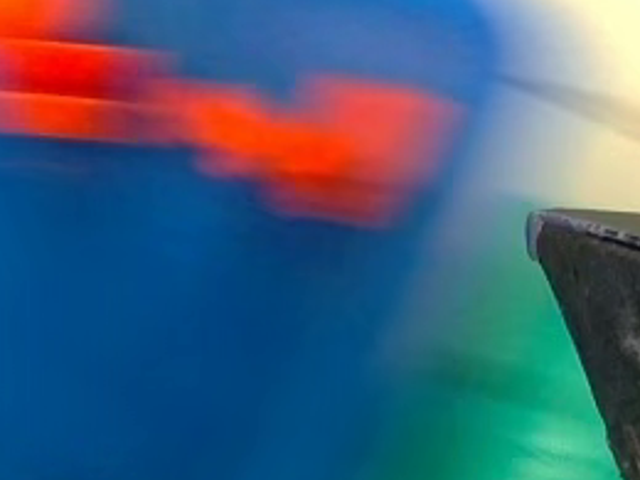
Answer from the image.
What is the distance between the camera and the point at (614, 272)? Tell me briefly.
Around 9.3 cm.
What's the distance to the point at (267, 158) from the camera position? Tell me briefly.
23.5 cm or so.
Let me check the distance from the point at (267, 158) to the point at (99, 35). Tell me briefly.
That's roughly 5.1 cm.
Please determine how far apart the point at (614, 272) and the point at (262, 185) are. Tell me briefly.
They're about 14.6 cm apart.
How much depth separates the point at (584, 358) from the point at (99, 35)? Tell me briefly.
By about 13.1 cm.
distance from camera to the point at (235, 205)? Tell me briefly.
About 23.1 cm from the camera.
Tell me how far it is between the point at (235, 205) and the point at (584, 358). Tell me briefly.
It's about 13.7 cm.
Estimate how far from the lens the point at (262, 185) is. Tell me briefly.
That's 23.3 cm.
